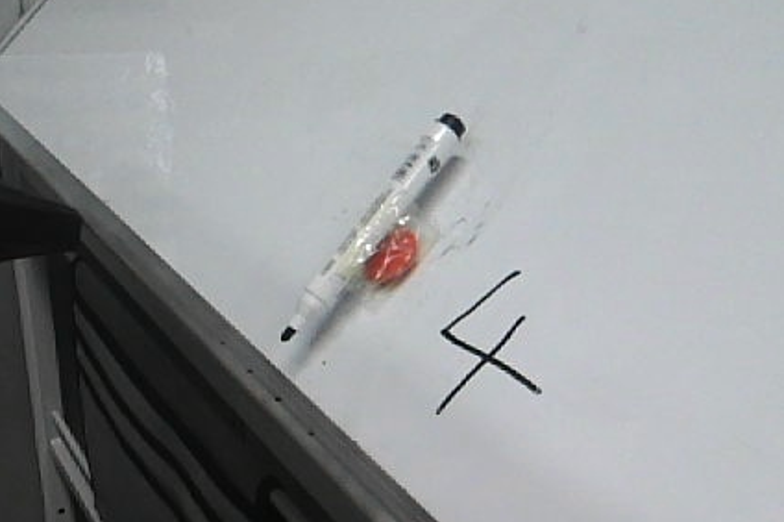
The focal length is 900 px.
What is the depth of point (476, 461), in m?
0.34
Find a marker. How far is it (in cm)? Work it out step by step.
Location: (439, 145)
Edges: (281, 339), (460, 120)
Apparent size = √((460 − 281)² + (339 − 120)²) = 283 px
Actual size ≈ 13.6 cm
Distance = focal length × actual size ÷ apparent size = 900 × 13.6 ÷ 283 = 43.3 cm
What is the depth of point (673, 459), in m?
0.30
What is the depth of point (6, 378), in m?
1.14
